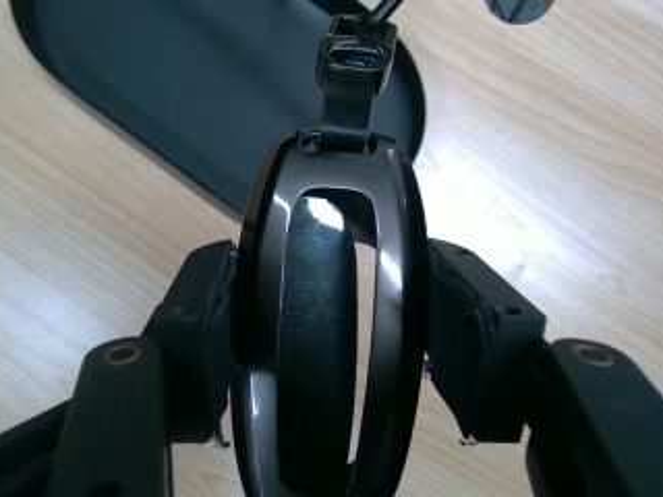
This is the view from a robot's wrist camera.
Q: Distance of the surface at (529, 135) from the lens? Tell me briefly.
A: Approximately 32.5 cm.
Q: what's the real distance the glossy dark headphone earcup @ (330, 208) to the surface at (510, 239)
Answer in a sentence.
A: That's roughly 26.7 cm.
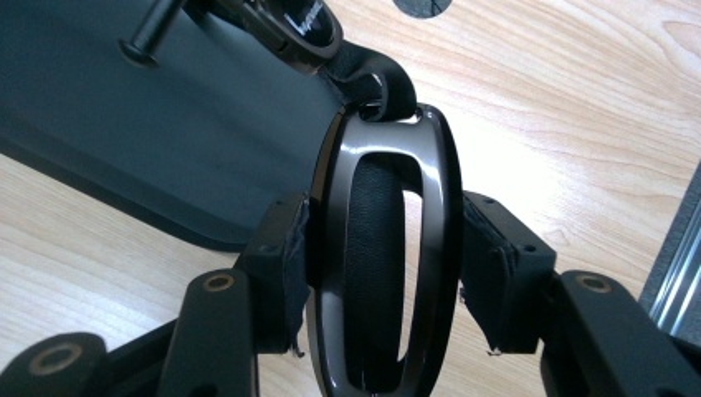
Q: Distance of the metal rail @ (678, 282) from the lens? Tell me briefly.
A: Approximately 67.8 cm.
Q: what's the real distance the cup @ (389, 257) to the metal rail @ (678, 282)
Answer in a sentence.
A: That's roughly 86.0 cm.
